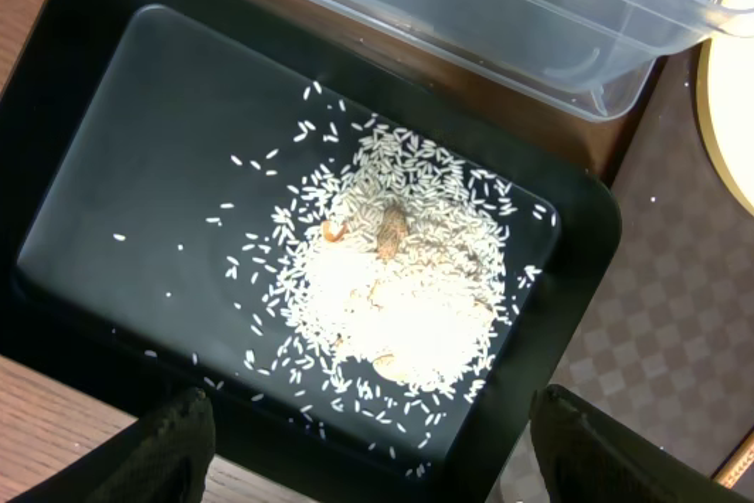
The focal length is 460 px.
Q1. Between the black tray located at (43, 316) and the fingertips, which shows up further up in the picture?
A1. the black tray located at (43, 316)

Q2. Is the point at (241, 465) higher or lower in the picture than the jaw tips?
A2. lower

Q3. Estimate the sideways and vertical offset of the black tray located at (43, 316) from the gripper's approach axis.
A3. left by 167 millimetres, then down by 63 millimetres

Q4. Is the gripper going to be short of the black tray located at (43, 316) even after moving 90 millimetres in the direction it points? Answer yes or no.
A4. yes

